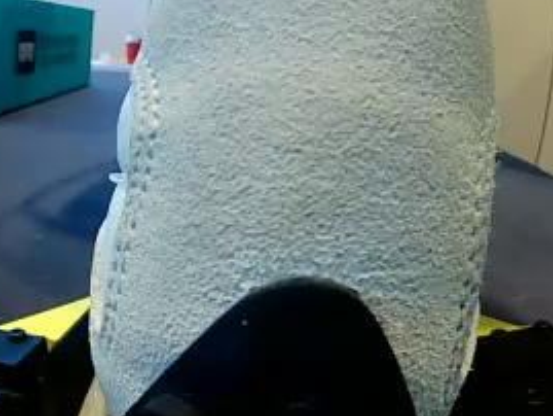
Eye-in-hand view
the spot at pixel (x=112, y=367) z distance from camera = 7.9 cm
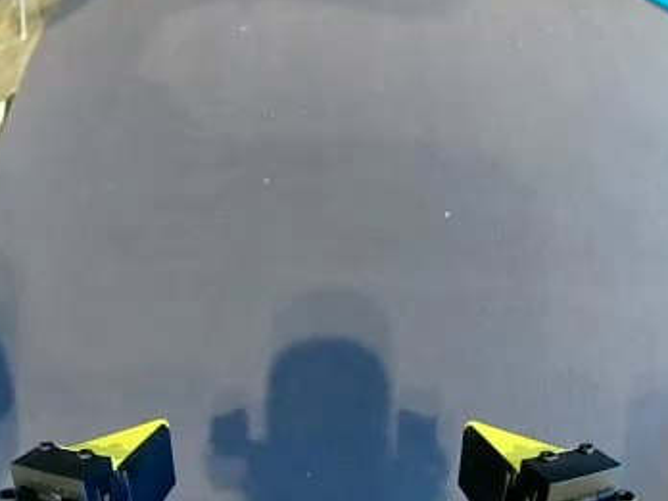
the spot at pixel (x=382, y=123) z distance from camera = 24.9 cm
